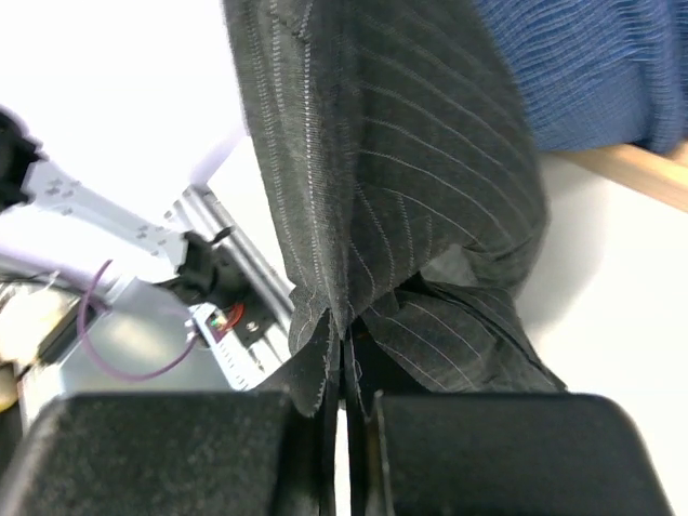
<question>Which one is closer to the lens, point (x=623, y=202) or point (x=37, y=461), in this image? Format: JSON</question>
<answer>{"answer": "point (x=37, y=461)"}</answer>
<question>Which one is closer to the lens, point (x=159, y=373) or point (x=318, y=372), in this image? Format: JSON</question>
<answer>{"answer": "point (x=318, y=372)"}</answer>
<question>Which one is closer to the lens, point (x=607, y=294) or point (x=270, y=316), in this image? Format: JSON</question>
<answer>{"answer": "point (x=607, y=294)"}</answer>
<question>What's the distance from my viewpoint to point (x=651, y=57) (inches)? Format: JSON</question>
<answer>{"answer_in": 10.7}</answer>
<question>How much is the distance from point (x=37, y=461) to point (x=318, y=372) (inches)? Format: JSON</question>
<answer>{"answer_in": 2.4}</answer>
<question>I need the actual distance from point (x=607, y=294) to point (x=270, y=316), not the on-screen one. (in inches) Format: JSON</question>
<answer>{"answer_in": 16.7}</answer>
